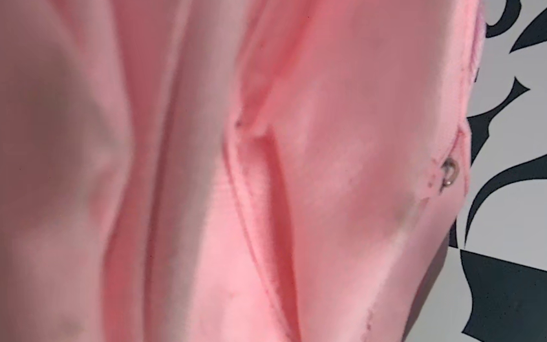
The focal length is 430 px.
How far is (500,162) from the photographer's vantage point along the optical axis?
25.96 inches

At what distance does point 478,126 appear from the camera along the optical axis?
666 millimetres

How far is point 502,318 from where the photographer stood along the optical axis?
2.168 feet

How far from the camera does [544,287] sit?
0.648 metres

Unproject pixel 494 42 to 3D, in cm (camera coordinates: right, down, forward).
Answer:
(26.7, -15.0, 65.9)

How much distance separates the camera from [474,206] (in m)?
0.668

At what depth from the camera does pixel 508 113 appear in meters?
0.656

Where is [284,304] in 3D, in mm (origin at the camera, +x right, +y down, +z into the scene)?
(2, 37, 131)

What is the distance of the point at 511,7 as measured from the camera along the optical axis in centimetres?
65.4

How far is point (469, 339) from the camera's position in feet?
2.202

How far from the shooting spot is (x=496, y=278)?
66.2 cm

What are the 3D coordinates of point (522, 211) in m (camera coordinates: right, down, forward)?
(0.303, 0.053, 0.653)
